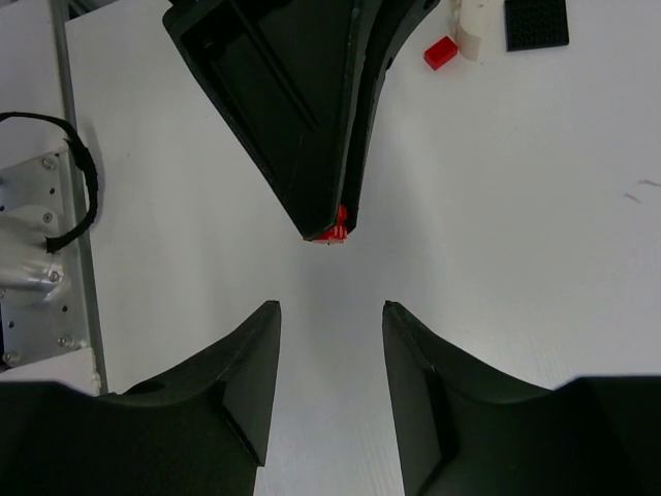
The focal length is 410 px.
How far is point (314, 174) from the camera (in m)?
0.14
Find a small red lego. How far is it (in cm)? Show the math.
Pixel: (444, 51)
Edges: (428, 62), (454, 43)
Size in pixels = √((454 - 428)² + (62 - 43)²) = 32 px
Physical size ≈ 2.7 cm
Depth = focal length × physical size / size in pixels = 410 × 2.7 / 32 = 34.6 cm
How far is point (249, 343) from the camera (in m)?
0.10
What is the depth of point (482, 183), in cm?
32.7
